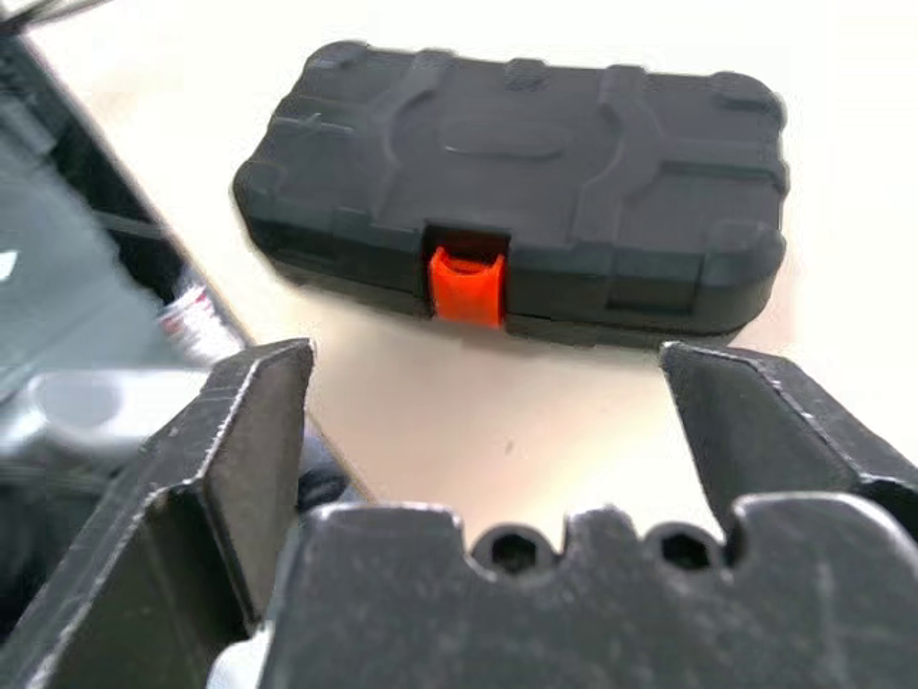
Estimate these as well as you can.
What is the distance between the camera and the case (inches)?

Somewhere near 8.5 inches.

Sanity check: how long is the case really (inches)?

Around 8.8 inches long.

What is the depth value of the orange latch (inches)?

Estimated at 8.9 inches.

